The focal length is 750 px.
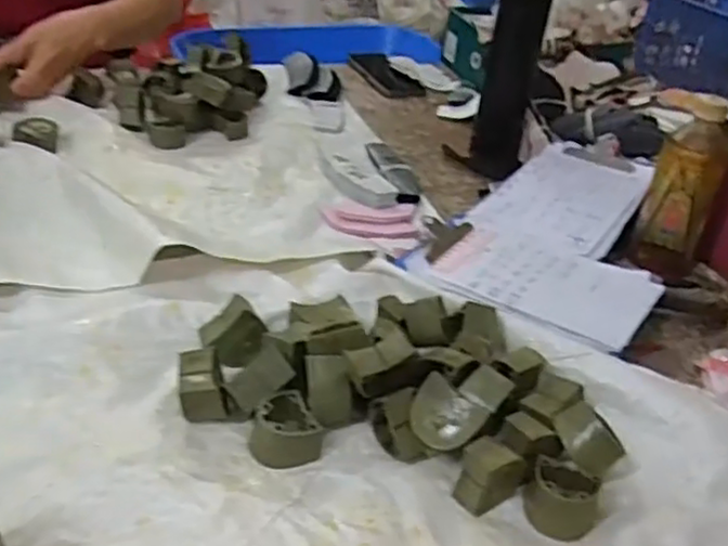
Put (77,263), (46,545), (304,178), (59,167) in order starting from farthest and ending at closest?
(304,178) > (59,167) > (77,263) > (46,545)

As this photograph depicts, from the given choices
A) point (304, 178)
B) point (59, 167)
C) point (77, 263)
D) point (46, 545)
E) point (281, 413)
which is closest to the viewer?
point (46, 545)

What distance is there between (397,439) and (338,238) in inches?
11.38

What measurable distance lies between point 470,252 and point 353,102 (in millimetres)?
458

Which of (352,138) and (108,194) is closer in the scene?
(108,194)

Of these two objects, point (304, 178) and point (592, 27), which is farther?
point (592, 27)

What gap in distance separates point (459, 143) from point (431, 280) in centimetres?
37.0

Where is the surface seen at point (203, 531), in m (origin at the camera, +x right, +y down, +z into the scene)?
(-0.100, 0.160, 0.465)

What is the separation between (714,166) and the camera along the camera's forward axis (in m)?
0.738

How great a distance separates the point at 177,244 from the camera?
65.5cm

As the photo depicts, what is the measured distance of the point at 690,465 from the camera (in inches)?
21.17

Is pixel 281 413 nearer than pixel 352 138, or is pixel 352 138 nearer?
pixel 281 413

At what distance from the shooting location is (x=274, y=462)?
0.517 meters

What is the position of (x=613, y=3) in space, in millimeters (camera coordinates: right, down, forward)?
(438, -472, 1314)

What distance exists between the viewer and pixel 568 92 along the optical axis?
106.0 cm

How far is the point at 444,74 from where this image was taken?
126.4 centimetres

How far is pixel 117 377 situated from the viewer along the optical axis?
55.6 cm

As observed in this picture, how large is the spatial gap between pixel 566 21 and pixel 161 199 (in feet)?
2.389

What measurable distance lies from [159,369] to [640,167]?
59.6cm

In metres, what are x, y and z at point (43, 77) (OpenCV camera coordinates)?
(-0.396, -0.242, 0.928)

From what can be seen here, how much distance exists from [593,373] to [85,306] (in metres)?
0.414

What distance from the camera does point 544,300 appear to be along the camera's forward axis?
2.183ft

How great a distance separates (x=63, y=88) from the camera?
0.943 meters
